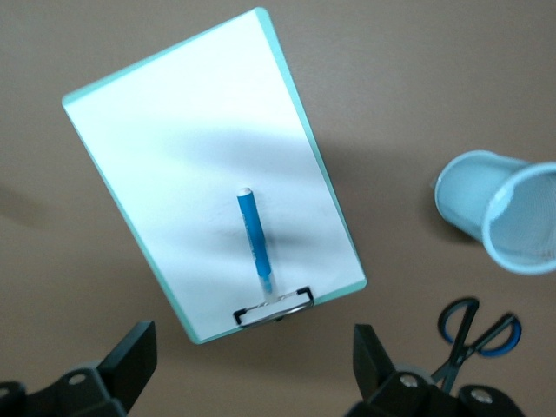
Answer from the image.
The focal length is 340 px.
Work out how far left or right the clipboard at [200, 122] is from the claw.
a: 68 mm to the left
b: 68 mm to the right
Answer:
a
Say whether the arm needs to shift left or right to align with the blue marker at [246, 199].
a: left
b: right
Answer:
a
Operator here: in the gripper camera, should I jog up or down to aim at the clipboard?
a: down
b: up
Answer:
b
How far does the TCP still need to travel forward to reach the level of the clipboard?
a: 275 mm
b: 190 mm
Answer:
b
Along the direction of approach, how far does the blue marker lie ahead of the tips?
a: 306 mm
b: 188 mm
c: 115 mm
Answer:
b
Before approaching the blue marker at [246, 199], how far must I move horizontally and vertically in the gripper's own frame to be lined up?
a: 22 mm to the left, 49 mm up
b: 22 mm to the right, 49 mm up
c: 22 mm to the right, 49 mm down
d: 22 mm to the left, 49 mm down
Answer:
a
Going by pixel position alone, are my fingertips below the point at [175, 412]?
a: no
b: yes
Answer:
a
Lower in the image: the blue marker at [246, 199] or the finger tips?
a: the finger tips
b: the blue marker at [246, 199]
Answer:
a
